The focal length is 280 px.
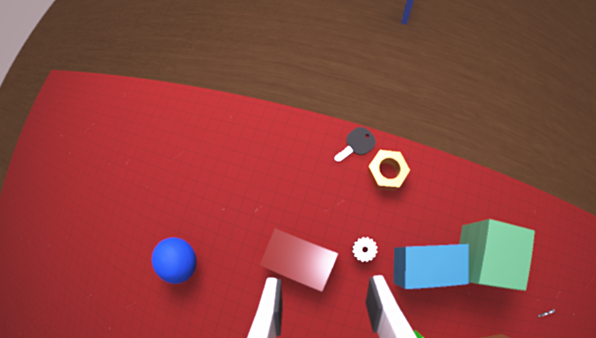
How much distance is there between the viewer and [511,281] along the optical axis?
6.43 inches

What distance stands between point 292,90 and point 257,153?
3.828 ft

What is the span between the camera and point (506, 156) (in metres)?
1.156

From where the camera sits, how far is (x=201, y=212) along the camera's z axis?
0.858 ft

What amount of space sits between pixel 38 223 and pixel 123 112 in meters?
0.222

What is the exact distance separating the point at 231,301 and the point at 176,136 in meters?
0.184

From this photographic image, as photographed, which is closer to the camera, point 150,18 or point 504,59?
point 504,59

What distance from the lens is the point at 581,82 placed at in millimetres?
1232

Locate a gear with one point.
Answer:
[368, 249]

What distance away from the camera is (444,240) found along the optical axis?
0.228 meters

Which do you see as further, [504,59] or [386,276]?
[504,59]

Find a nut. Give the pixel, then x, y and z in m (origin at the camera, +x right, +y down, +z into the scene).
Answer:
(392,161), at (0.087, -0.008, 0.246)

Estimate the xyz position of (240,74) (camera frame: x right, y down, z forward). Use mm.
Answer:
(-312, -517, 1441)

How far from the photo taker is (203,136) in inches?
11.24

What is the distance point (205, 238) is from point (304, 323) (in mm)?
123

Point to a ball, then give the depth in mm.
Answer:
(173, 260), 210 mm

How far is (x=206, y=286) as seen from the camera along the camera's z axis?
9.45 inches

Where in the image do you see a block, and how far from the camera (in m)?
(430,266), 0.188 m

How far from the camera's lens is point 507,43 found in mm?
1360

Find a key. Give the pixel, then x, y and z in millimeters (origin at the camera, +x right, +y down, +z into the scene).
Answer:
(358, 143), at (57, -25, 261)

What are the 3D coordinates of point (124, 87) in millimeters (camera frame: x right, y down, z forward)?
(-241, -117, 326)
